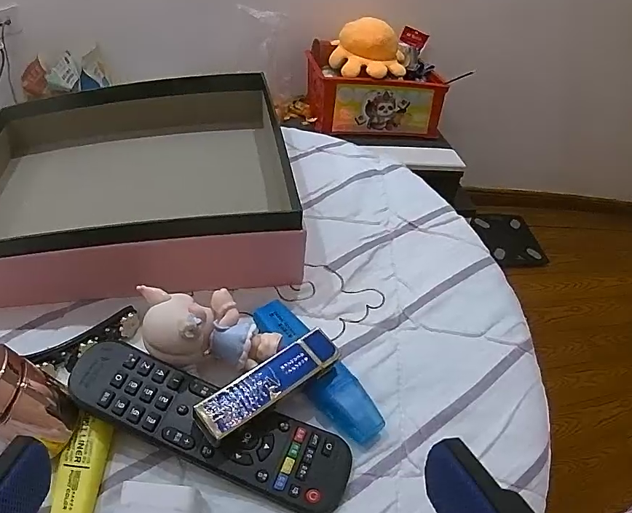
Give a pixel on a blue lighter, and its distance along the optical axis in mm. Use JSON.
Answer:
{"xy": [269, 385], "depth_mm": 207}

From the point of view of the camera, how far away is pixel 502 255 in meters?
1.442

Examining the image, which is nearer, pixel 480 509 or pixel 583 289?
pixel 480 509

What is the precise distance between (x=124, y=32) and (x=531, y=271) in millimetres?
1444

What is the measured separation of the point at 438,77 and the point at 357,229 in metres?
0.910

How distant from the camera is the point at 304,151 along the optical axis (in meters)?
0.422

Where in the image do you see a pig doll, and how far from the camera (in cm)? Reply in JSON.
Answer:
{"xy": [186, 327], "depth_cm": 21.7}

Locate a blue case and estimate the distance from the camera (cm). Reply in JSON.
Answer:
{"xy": [331, 392], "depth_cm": 22.8}

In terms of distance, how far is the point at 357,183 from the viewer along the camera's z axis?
386mm

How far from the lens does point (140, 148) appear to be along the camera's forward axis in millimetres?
411

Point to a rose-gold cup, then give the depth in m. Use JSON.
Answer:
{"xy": [11, 396], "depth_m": 0.166}

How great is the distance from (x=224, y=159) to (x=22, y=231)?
190mm

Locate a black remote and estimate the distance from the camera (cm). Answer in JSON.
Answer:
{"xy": [146, 399], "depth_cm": 20.1}

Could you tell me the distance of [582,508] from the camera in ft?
2.784

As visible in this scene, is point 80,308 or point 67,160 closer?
point 80,308

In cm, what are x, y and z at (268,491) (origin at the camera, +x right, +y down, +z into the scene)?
(-1.9, 10.8, 18.7)

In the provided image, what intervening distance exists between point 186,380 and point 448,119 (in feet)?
4.477

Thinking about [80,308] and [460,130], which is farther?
[460,130]

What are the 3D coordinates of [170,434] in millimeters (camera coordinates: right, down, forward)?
(-68, 84, 193)

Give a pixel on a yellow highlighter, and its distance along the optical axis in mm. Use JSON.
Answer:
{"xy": [80, 465], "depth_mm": 183}

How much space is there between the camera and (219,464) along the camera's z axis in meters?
0.190

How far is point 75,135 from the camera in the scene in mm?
413

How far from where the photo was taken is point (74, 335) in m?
0.250
